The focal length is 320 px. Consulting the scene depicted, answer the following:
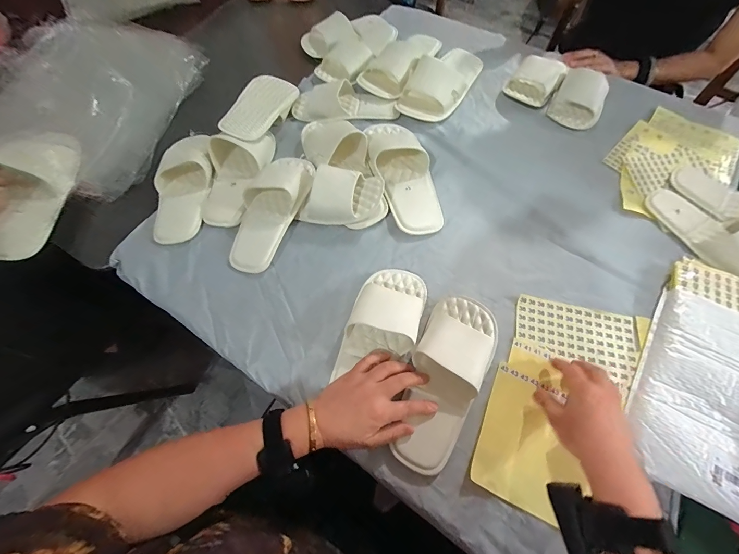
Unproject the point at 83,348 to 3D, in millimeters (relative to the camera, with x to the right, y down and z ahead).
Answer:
(-620, 154, 688)

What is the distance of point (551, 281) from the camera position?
0.506 meters

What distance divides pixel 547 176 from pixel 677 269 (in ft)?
0.807

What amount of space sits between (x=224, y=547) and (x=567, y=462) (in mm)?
387

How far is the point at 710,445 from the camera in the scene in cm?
38.3

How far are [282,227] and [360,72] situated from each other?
44.6 cm

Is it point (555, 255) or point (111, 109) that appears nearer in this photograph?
point (555, 255)

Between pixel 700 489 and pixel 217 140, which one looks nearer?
pixel 700 489

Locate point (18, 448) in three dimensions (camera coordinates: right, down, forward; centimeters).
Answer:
(-70.8, 34.5, 64.1)

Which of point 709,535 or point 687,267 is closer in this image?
point 709,535

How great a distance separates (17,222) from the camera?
1.797 feet

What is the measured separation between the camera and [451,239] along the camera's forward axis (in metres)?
0.538

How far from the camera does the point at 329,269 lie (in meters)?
0.519

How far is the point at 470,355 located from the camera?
427mm

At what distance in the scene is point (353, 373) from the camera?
1.368 ft

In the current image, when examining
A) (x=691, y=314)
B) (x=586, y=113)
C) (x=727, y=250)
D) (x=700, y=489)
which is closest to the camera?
(x=700, y=489)

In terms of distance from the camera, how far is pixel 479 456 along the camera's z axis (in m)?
0.395

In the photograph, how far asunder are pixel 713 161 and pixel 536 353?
21.94 inches

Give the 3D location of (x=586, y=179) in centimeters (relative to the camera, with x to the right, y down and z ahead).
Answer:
(40.1, -18.0, 58.8)

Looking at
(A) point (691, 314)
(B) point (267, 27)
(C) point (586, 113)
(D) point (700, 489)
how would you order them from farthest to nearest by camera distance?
1. (B) point (267, 27)
2. (C) point (586, 113)
3. (A) point (691, 314)
4. (D) point (700, 489)

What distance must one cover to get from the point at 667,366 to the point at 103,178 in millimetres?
1008

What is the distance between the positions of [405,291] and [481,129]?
1.334 feet

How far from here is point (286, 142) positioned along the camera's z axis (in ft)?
2.174
